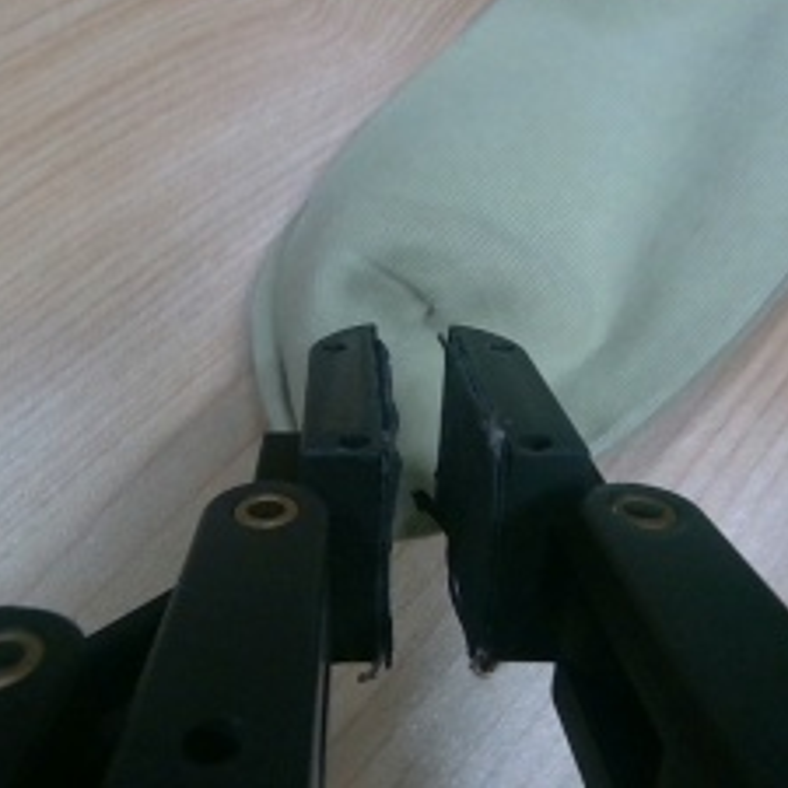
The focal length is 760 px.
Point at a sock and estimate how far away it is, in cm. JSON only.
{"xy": [579, 201], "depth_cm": 13.1}
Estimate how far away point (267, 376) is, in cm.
12.0
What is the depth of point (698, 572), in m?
0.063
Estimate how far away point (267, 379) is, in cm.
12.0
